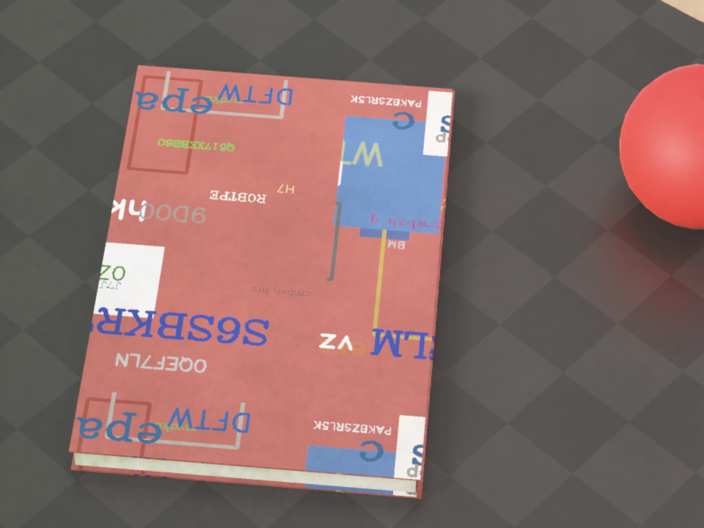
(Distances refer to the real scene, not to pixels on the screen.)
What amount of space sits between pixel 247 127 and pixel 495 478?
19.6cm

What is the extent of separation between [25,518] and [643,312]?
267mm

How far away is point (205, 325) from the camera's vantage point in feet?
3.542

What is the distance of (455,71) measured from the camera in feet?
3.881

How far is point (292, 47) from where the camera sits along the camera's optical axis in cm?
119.0

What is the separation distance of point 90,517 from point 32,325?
0.316 feet

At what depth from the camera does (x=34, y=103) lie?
1167 mm

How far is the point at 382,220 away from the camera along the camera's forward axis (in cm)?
111.4

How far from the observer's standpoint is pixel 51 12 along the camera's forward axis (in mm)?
1200

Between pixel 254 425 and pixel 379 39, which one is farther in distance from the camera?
pixel 379 39

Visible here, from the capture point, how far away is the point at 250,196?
1121mm

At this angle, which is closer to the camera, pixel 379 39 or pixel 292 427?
pixel 292 427

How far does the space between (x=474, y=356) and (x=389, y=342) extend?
37 millimetres

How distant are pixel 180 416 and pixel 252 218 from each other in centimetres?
10.3

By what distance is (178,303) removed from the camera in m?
1.086

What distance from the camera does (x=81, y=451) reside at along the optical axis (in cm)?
104.2

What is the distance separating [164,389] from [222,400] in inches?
0.92

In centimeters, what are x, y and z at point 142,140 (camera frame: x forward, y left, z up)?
(113.8, 8.9, 5.2)

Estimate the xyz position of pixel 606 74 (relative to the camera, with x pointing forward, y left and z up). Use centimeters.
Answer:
(118.3, -11.2, 8.4)

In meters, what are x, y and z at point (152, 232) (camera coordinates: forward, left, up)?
(1.108, 0.082, 0.013)
